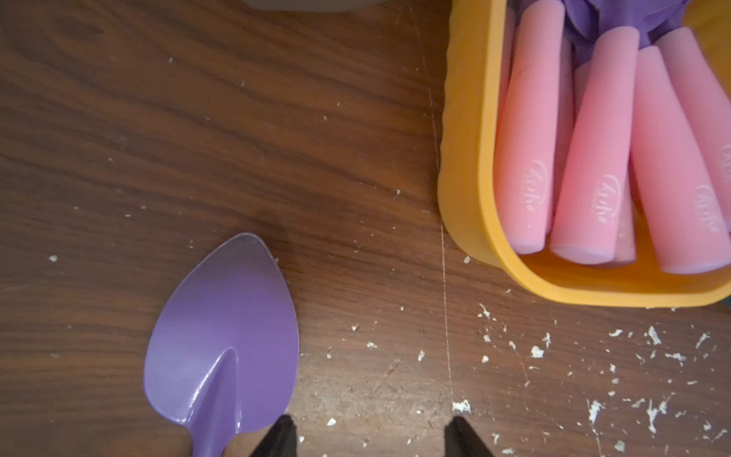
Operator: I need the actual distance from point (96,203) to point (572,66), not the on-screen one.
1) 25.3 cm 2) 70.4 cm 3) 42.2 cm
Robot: 1
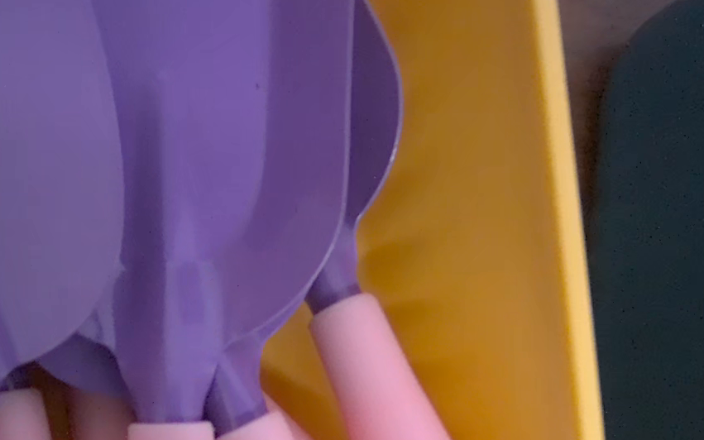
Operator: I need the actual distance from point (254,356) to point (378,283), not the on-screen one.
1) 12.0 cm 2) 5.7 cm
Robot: 2
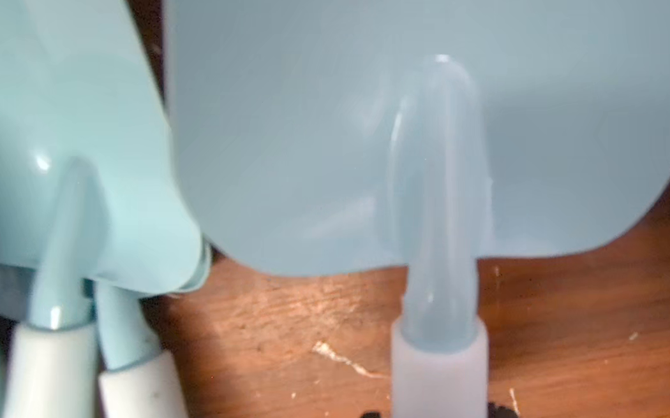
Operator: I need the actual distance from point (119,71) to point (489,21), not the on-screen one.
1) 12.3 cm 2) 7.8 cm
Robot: 2
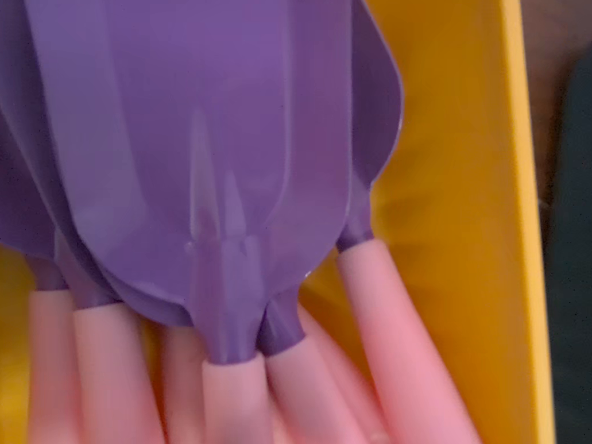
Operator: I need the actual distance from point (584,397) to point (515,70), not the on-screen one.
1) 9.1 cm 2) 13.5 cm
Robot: 2
